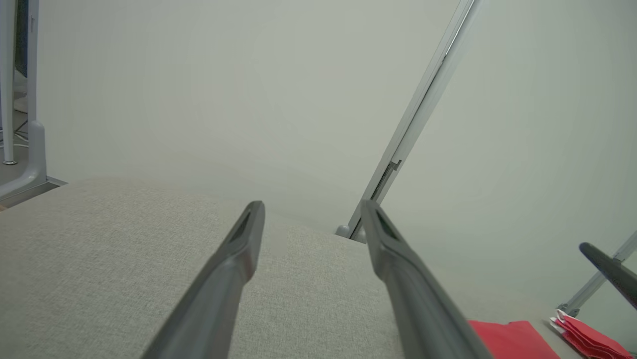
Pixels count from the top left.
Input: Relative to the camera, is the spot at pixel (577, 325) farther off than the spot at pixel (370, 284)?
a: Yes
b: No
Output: a
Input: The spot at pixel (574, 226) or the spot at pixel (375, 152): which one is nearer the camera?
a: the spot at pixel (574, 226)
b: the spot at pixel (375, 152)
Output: b
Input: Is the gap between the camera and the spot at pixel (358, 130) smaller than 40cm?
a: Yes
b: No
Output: b
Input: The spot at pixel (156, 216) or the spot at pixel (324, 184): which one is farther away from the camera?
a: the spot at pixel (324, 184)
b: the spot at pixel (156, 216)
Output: a
